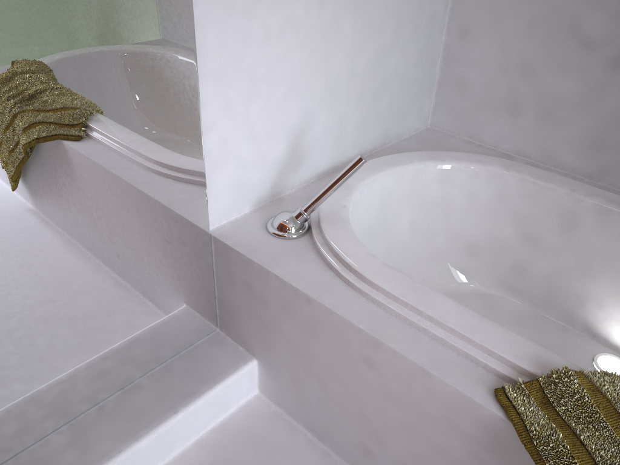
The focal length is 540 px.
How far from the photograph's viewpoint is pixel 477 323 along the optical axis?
3.50 feet

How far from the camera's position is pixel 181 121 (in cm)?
114

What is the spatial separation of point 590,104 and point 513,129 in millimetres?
252

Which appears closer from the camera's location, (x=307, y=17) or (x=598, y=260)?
(x=307, y=17)

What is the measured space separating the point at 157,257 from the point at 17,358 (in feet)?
1.15

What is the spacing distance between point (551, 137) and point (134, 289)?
4.44 ft

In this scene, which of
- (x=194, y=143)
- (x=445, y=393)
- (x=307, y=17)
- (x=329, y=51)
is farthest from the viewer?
(x=329, y=51)

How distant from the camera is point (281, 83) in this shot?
135cm

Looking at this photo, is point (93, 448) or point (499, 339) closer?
point (499, 339)

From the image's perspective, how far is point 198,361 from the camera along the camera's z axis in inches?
56.2

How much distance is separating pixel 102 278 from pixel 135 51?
48 centimetres

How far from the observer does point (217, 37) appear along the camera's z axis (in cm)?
115

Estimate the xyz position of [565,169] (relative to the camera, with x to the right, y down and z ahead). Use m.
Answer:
(0.83, -0.20, 1.74)

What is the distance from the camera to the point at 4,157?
0.91 metres

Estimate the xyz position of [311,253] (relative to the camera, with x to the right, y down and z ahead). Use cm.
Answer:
(0, 5, 130)

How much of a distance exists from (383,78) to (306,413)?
1.02 m

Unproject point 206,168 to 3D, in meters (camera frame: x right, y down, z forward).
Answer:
(-0.25, -0.15, 1.28)

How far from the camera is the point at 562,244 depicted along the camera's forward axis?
1624 mm

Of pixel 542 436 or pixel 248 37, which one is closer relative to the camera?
pixel 542 436

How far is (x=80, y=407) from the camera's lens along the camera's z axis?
1257mm

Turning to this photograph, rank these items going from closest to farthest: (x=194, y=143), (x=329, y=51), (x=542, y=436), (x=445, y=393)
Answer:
(x=542, y=436), (x=445, y=393), (x=194, y=143), (x=329, y=51)

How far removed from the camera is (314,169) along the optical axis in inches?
63.0

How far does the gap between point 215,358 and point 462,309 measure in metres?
0.68
